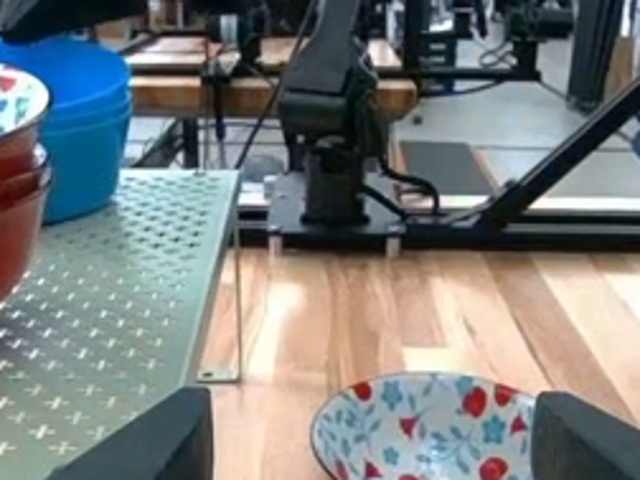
Q1. What's the z-distance of pixel 59,354 from the camera (meters)?
A1. Approximately 0.268 meters.

Q2. Of pixel 115,209 and pixel 123,458, which has the smaller depth?
A2. Pixel 123,458.

Q3. What's the depth of pixel 610,354 in this frame (meters)?
A3. Approximately 0.571 meters.

Q4. I'd like the distance from the camera to pixel 570,407. (in meters)
A4. Approximately 0.099 meters.

